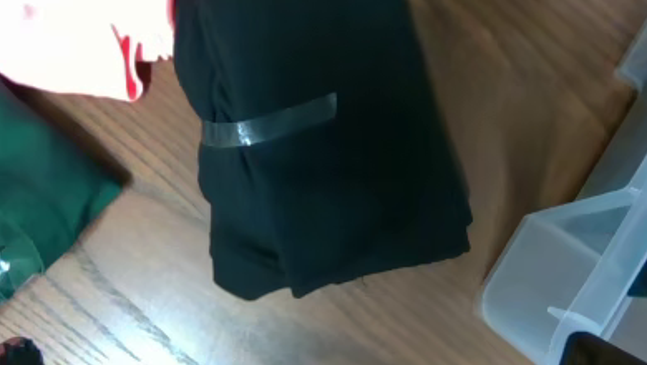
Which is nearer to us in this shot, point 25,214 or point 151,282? When point 25,214 and point 151,282 are compared by distance to the camera, the closer is point 25,214.
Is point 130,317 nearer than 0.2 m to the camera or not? No.
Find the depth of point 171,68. The distance between the lens and point 171,68 is 0.314 m.
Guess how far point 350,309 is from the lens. The z-distance from the camera to point 350,309 is 0.314 m.
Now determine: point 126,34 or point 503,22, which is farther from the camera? For point 126,34 versus point 503,22, the deeper object is point 503,22.
